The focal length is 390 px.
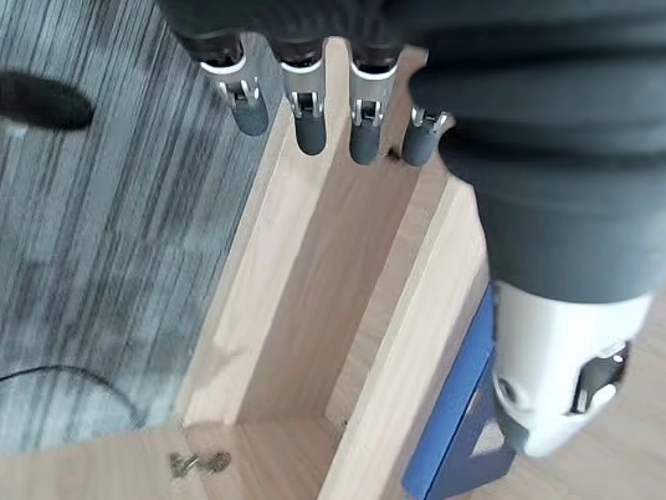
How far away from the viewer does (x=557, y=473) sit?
1.783 ft

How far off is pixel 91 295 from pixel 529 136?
2.372 ft

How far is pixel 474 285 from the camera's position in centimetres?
44.4

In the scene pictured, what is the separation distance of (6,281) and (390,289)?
64.7cm

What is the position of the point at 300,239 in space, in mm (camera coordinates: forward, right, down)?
(746, -63, -20)

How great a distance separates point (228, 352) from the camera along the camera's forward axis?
0.727 meters

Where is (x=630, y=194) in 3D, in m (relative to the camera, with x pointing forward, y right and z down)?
(0.048, 0.037, -0.007)

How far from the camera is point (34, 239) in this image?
1.887 ft

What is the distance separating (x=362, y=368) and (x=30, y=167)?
26.31 inches

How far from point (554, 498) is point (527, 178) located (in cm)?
67.0

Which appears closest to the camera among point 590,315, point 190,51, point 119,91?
point 590,315

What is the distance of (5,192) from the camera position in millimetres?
543

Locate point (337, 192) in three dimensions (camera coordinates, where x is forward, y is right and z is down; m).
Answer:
(0.764, 0.009, -0.114)

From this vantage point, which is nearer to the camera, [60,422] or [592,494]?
[592,494]

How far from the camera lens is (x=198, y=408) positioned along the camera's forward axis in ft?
2.369

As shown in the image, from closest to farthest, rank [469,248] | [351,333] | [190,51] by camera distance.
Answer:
[190,51] → [469,248] → [351,333]

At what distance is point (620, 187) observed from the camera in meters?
0.048

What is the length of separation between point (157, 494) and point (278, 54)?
2.301 ft

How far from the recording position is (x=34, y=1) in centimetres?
50.2

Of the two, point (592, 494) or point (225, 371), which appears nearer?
point (592, 494)

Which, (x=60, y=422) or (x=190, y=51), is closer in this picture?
(x=190, y=51)

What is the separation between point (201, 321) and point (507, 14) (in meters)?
0.777

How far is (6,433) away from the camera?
2.027 ft
